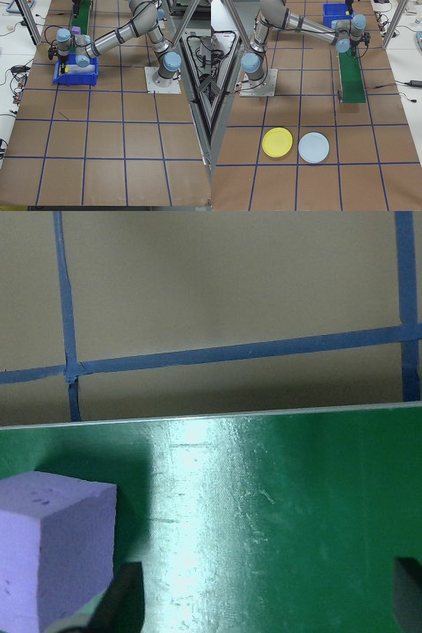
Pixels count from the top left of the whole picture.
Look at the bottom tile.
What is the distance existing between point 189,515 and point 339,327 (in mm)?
149

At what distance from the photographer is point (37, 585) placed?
0.20 meters

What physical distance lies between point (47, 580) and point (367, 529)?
0.16 metres

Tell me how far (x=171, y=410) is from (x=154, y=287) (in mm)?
91

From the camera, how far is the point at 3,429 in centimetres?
26.6

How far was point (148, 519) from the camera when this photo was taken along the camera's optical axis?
9.32 inches

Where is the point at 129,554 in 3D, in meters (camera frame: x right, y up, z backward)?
(-0.048, -0.078, -0.243)

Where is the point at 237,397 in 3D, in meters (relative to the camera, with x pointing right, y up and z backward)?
(0.018, 0.017, -0.283)

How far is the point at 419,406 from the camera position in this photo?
0.18 meters

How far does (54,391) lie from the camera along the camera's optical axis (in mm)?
335

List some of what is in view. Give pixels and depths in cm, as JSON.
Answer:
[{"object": "purple block", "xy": [31, 550], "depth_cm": 20.0}]

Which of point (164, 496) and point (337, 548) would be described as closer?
point (337, 548)

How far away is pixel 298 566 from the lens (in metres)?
0.21

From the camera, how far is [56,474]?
0.838ft

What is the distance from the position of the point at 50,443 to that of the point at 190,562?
0.11 m

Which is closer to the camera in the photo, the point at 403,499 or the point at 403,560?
the point at 403,560

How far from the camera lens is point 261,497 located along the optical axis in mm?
212

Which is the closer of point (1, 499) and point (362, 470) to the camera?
point (362, 470)
